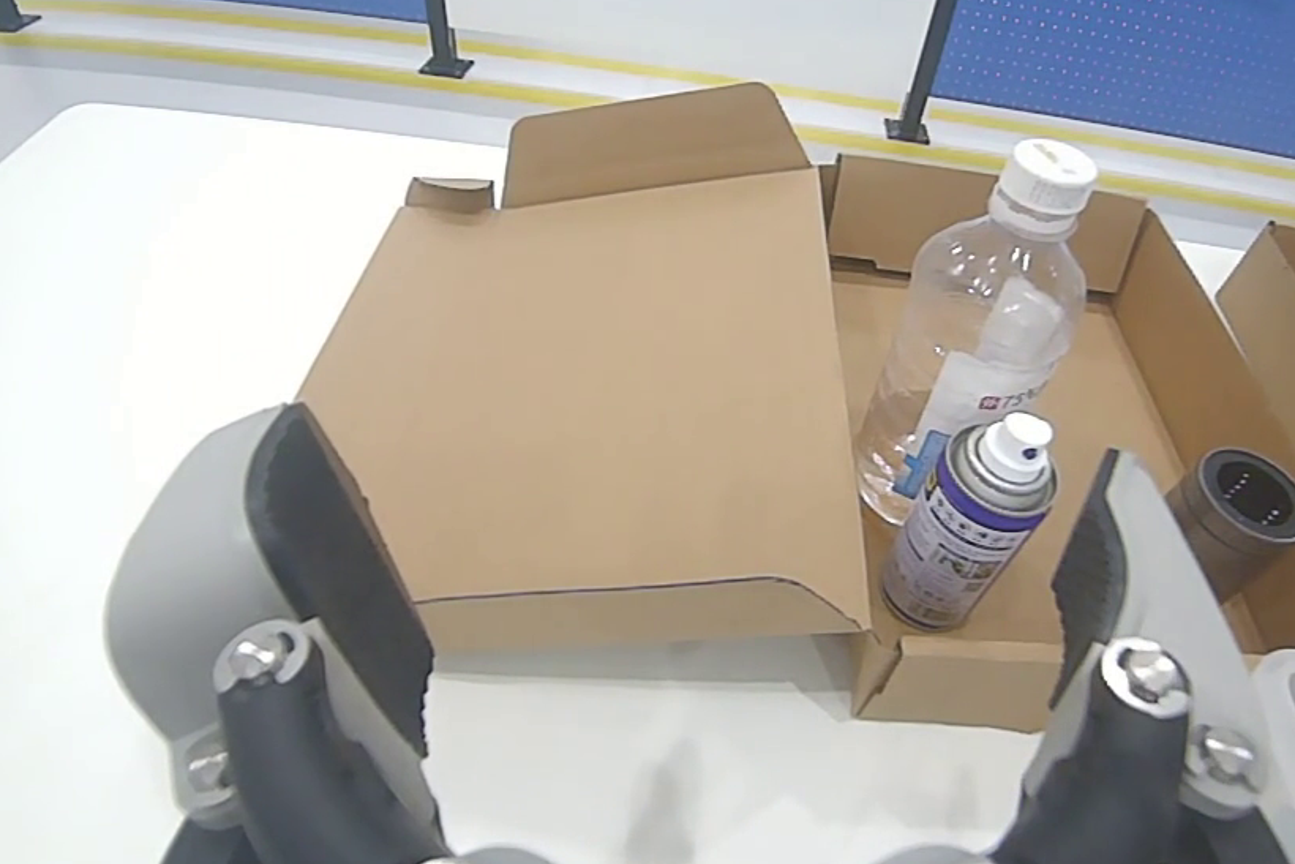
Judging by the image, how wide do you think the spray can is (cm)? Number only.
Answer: 4.1
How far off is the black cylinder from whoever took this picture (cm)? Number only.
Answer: 32.4
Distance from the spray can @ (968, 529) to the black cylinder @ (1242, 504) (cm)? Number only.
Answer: 14.6
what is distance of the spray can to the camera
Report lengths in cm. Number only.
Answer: 27.7
